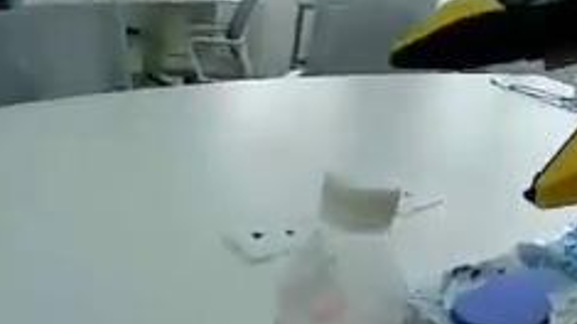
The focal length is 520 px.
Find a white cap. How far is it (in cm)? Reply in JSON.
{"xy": [352, 209], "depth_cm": 20.7}
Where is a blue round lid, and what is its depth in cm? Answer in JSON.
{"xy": [504, 308], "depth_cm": 43.7}
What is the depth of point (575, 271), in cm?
48.6
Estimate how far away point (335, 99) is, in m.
1.061
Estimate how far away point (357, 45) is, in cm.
226.3
